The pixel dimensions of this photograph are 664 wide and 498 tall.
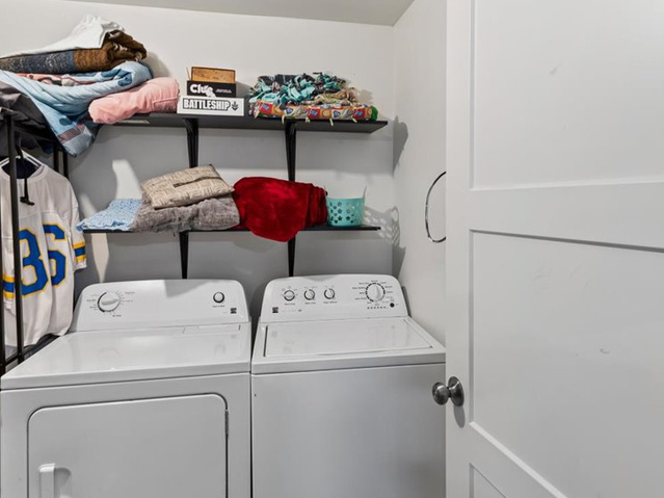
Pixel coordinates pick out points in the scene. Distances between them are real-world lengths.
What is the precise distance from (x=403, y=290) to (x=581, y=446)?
133 centimetres

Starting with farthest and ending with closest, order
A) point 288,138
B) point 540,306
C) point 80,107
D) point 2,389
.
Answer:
1. point 288,138
2. point 80,107
3. point 2,389
4. point 540,306

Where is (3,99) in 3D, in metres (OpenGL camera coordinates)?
(-1.07, 0.49, -1.35)

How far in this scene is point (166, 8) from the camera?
1.92m

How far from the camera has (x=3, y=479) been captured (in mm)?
1291

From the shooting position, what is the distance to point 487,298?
0.95 metres

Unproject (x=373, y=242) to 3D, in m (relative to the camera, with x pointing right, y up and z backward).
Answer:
(0.22, 0.04, -2.17)

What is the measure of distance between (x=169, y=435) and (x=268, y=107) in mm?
1260

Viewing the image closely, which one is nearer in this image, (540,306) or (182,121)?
(540,306)

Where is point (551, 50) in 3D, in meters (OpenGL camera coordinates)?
(0.40, 0.37, -0.73)

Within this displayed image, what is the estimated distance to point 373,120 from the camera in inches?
71.4

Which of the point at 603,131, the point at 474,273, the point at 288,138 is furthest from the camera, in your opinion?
the point at 288,138

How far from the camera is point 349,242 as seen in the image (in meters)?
2.14

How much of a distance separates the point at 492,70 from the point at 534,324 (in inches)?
21.8

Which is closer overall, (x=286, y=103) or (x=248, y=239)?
(x=286, y=103)

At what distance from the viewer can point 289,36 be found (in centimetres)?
202

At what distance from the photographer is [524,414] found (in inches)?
33.2

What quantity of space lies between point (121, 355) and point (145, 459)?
1.15ft

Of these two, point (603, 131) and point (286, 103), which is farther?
point (286, 103)

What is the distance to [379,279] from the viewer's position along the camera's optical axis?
198cm

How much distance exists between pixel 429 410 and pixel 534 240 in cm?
91

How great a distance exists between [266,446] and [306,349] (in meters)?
0.33

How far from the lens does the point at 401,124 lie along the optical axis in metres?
2.04
